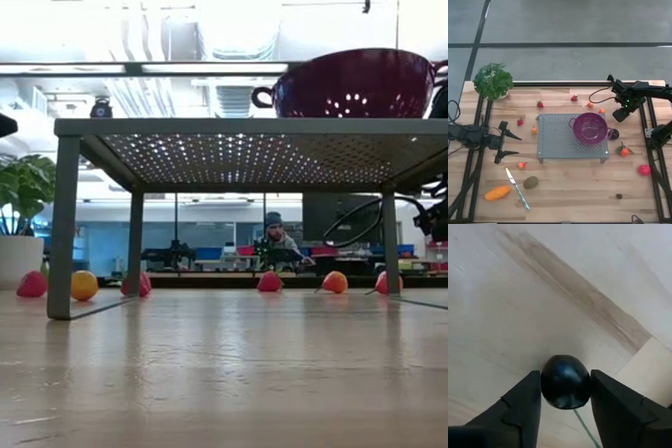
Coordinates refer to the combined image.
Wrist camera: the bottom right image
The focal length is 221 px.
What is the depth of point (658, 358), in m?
0.124
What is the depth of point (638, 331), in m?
0.115
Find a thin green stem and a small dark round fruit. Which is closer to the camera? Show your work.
Thin green stem: pixel (587, 427), depth ≈ 13.9 cm
Small dark round fruit: pixel (565, 381), depth ≈ 10.0 cm
Depths: 10.0 < 13.9
Answer: small dark round fruit
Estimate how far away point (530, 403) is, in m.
0.074
